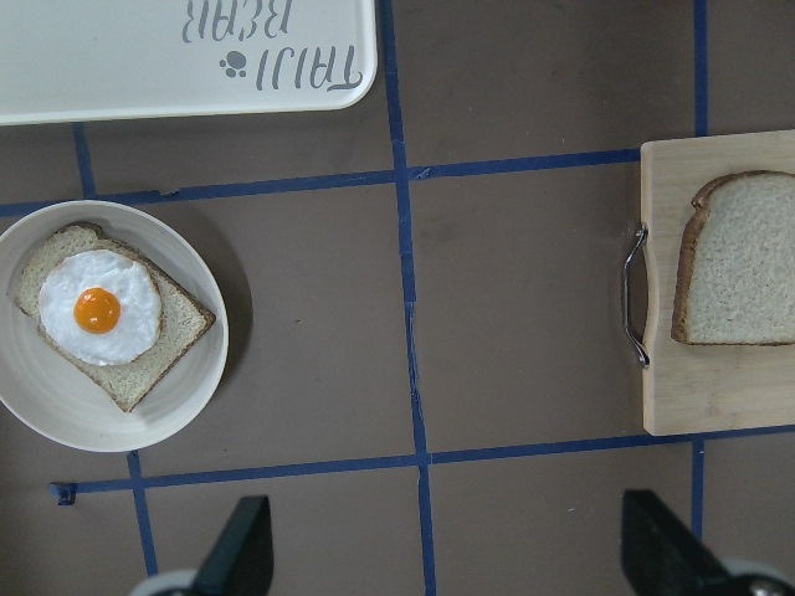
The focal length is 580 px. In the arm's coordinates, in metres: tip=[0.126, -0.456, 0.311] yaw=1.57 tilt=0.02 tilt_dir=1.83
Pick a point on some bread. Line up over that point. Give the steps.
Bread: at (186, 322)
Where the gripper would land: (409, 327)
Error right in the image: about -0.175 m
Error up in the image: about 0.012 m
Image right, in the arm's axes = (cos(yaw), sin(yaw)) = (cos(1.57), sin(1.57)) = (0.001, 1.000)
Image up, in the arm's axes = (-sin(yaw), cos(yaw)) = (-1.000, 0.001)
Move = error right * image right + error up * image up = -0.175 * (0.001, 1.000) + 0.012 * (-1.000, 0.001) = (-0.012, -0.175) m
Target = tip + move = (0.126, -0.456) + (-0.012, -0.175) = (0.114, -0.631) m
Length of the move = sqrt((-0.012)^2 + (-0.175)^2) = 0.175 m
Already lined up (within 0.02 m)? 0.175 >= 0.02, so no
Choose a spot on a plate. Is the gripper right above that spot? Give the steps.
Plate: at (47, 394)
Where the gripper would land: (409, 327)
Error right in the image: about -0.297 m
Error up in the image: about -0.047 m
Image right, in the arm's axes = (cos(yaw), sin(yaw)) = (cos(1.57), sin(1.57)) = (0.001, 1.000)
Image up, in the arm's axes = (-sin(yaw), cos(yaw)) = (-1.000, 0.001)
Move = error right * image right + error up * image up = -0.297 * (0.001, 1.000) + (-0.047) * (-1.000, 0.001) = (0.047, -0.297) m
Target = tip + move = (0.126, -0.456) + (0.047, -0.297) = (0.173, -0.753) m
Length of the move = sqrt(0.047^2 + (-0.297)^2) = 0.301 m
Lined up (within 0.02 m)? 0.301 >= 0.02, so no
